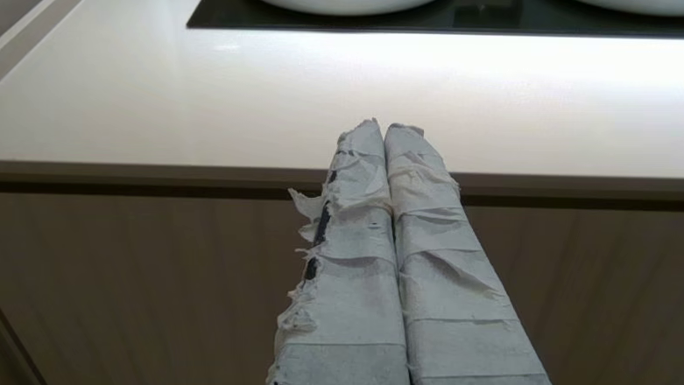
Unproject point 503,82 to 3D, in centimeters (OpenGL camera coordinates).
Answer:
(16.9, 11.6, -60.3)

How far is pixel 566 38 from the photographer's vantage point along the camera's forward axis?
2.239 ft

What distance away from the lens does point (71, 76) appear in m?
0.603

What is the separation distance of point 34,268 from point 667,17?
0.800m

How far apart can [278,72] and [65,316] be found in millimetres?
356

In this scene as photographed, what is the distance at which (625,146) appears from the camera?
520 mm

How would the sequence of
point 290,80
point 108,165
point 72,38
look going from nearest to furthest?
point 108,165 → point 290,80 → point 72,38

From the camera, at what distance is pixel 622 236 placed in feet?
1.721

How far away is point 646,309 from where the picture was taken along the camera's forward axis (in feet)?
1.929

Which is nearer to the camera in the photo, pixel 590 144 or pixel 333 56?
pixel 590 144

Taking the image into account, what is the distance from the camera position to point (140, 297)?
601 mm

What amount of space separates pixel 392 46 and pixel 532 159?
24.0 cm

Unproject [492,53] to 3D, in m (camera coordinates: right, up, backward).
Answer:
(0.172, 0.159, -0.654)

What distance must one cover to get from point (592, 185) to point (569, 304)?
0.510ft

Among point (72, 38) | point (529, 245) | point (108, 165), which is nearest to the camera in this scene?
point (108, 165)

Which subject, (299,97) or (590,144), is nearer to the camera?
(590,144)

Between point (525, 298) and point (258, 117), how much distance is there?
0.323 meters

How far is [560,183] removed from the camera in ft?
1.614

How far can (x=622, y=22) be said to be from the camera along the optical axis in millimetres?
717

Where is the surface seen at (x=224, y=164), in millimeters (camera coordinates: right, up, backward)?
(-101, 24, -491)

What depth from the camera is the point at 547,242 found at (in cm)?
53.4

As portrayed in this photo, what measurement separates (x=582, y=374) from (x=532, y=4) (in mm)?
470

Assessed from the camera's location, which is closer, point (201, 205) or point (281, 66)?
point (201, 205)
